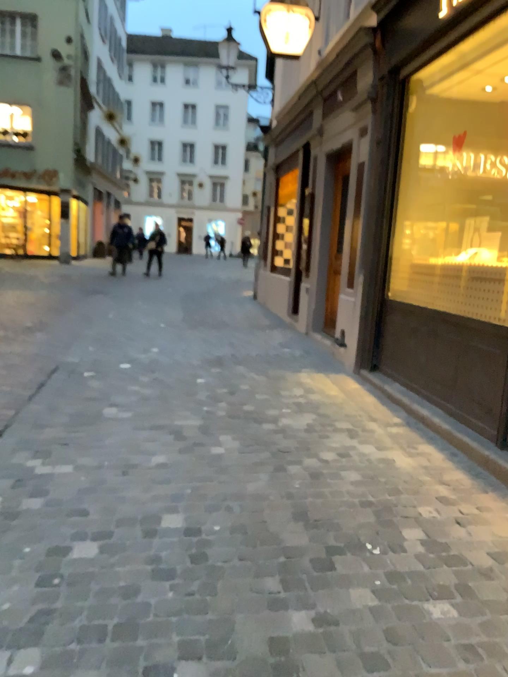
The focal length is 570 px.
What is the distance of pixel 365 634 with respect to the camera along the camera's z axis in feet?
5.92

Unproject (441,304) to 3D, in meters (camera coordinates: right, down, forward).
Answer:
(1.40, -0.20, 4.21)

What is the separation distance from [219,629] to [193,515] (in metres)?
0.75

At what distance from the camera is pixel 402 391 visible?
453cm

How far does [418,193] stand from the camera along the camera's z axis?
14.9 ft

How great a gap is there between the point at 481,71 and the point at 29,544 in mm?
4201

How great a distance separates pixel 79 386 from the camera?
4469 millimetres

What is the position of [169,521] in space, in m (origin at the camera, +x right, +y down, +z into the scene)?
(-0.36, 0.83, 2.47)

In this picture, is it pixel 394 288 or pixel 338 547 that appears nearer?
pixel 338 547

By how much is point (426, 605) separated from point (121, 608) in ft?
3.42

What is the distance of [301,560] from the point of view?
7.20 ft

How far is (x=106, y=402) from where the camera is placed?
411cm

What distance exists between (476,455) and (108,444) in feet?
7.02

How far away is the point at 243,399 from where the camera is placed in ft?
14.1

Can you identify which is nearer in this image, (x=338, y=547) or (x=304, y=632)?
(x=304, y=632)

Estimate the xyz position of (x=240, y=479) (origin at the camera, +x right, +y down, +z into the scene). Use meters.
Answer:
(-0.06, 0.76, 2.92)

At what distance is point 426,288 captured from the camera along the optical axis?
4.57m

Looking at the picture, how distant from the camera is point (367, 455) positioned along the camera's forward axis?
10.8 ft

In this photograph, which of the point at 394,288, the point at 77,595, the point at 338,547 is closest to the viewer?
the point at 77,595

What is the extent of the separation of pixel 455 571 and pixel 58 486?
1834 mm

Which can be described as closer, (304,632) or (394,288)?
(304,632)

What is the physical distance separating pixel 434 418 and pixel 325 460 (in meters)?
1.11

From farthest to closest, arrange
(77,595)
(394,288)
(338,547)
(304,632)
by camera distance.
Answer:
(394,288) → (338,547) → (77,595) → (304,632)
